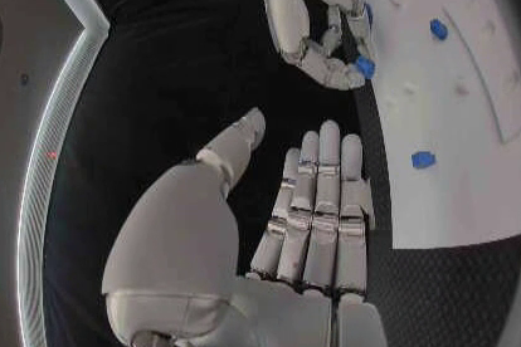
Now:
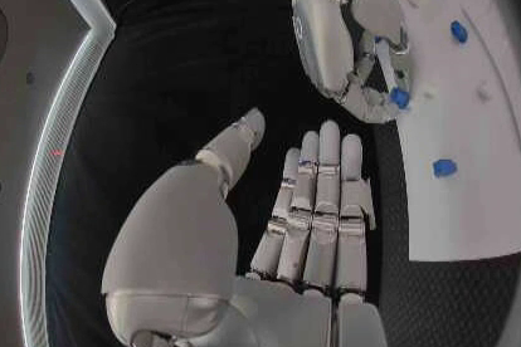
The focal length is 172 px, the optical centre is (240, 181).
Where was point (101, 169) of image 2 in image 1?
[98, 169]
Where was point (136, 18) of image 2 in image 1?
[130, 17]
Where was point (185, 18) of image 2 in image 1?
[179, 17]
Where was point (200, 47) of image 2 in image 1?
[195, 46]
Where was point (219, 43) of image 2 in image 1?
[213, 42]
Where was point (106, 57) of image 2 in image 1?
[100, 57]
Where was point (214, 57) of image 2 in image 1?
[209, 55]
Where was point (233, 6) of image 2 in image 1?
[227, 5]
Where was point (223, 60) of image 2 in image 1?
[217, 59]
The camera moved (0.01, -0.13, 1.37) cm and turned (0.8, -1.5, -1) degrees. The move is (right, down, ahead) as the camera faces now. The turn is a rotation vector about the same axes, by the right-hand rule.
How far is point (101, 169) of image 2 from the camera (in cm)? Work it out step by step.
Match in image 1: (98, 169)
Lens distortion: too large to triangulate
Depth by eye ≈ 65.3 cm
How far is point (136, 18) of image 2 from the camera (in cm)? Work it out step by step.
Match in image 1: (130, 17)
Lens distortion: too large to triangulate
Depth by eye ≈ 110.7 cm
